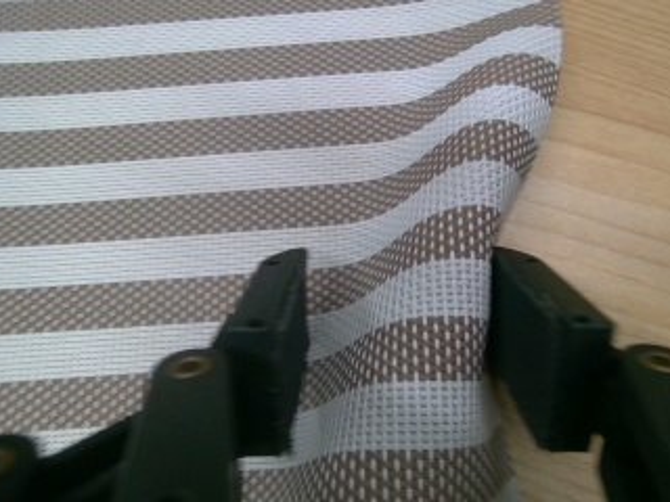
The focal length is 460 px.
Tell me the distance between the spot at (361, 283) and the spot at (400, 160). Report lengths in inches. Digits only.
1.9
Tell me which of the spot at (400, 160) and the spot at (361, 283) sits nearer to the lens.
spot at (361, 283)
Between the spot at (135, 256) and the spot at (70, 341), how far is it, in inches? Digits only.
1.1
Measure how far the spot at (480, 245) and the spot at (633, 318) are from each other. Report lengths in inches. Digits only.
2.4
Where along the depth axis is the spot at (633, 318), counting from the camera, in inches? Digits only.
4.6
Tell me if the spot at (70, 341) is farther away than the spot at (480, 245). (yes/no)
Yes.
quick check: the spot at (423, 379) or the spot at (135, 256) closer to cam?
spot at (423, 379)
